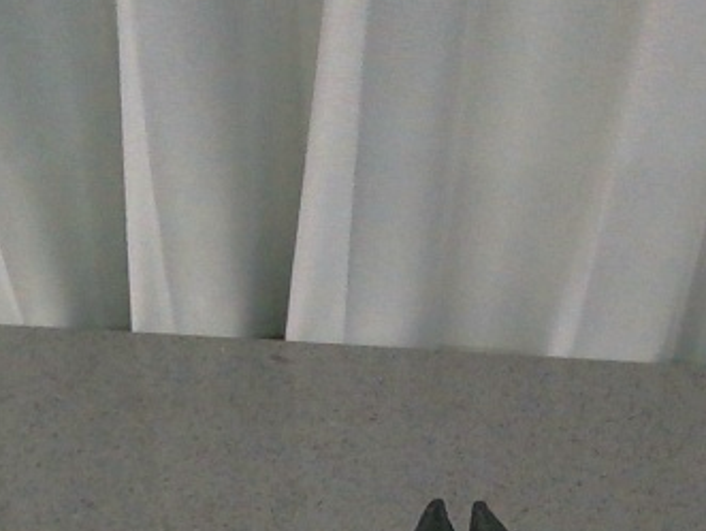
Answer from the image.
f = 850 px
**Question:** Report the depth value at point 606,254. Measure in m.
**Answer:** Depth: 0.602 m.

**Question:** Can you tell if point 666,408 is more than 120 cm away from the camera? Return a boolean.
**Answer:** false

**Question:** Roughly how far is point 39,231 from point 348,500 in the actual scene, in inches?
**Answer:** I'd say 12.5 in.

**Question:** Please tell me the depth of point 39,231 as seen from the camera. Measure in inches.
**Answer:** 25.2 in from the camera.

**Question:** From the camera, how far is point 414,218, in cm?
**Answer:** 60.8 cm or so.

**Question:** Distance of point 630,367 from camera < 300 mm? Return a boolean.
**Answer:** false

